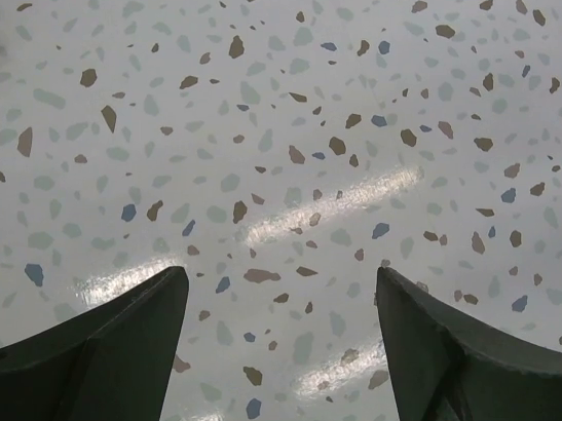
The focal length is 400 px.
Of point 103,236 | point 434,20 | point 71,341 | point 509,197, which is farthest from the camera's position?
point 434,20

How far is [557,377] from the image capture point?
45 mm

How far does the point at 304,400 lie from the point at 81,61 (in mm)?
364

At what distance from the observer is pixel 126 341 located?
9.8 cm

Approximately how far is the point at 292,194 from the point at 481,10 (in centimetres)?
29.2

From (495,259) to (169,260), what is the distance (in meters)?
0.296

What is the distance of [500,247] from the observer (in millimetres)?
364

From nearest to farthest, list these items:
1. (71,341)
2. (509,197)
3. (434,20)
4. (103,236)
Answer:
(71,341), (103,236), (509,197), (434,20)

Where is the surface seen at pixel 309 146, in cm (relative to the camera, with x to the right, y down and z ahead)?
(2.7, -6.0, 37.4)

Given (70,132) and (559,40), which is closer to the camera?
(70,132)

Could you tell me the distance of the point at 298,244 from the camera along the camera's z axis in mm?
355

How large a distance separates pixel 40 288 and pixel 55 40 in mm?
228

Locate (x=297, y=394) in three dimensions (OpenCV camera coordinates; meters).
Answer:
(0.014, 0.153, 0.330)

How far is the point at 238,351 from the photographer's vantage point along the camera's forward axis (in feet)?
1.099

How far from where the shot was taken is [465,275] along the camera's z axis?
0.357 m

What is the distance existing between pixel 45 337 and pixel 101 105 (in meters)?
0.330

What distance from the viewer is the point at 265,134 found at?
37.4cm

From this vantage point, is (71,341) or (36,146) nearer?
(71,341)

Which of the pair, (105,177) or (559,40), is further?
(559,40)

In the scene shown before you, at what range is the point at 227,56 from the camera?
0.388 meters

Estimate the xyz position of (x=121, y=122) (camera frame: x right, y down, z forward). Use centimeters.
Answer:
(-14.4, -8.0, 36.9)

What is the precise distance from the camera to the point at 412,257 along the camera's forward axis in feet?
1.174

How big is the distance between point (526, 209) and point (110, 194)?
38.6cm
